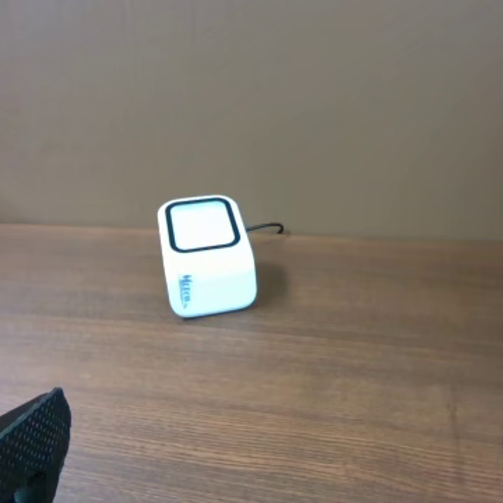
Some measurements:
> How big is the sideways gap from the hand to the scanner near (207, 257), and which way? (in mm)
Left by 82 millimeters.
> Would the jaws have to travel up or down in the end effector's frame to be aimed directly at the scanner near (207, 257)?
Down.
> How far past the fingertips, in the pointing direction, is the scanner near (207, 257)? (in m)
0.334 meters.
